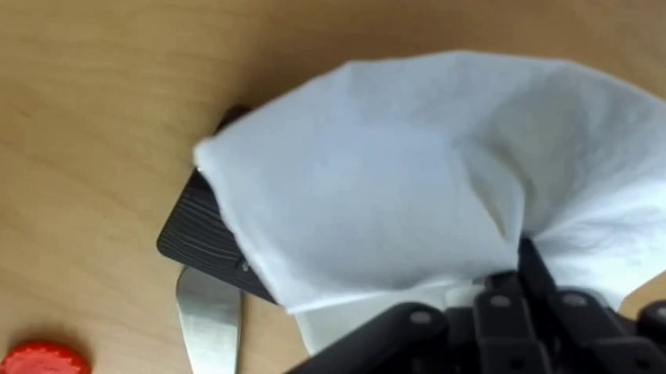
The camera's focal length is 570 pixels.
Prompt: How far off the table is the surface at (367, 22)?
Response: About 0.0 cm

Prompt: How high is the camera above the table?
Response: About 19.0 cm

